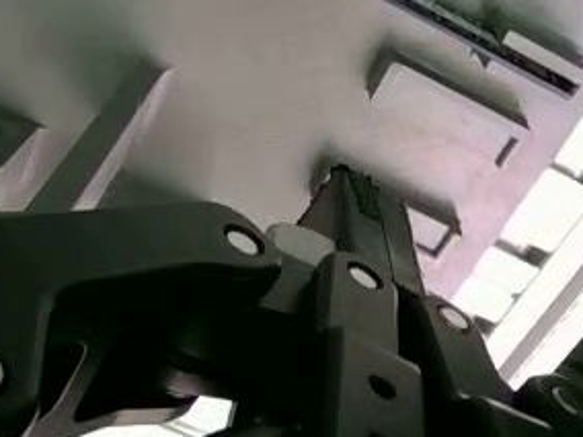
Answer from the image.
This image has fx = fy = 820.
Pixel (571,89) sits 27.0cm from the camera.
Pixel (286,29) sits 28.9cm from the camera.
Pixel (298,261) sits 13.2cm from the camera.
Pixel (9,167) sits 28.8cm from the camera.
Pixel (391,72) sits 28.2cm from the camera.
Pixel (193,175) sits 31.7cm from the camera.
